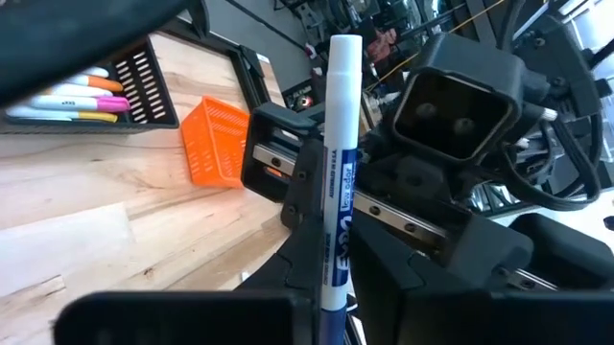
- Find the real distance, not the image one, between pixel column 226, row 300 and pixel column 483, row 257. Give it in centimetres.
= 13.0
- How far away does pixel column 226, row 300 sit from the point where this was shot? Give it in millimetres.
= 35
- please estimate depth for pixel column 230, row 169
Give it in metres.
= 0.477
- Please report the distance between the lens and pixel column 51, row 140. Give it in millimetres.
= 263
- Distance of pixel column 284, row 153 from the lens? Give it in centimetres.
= 17.8
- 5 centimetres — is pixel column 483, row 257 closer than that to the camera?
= No.
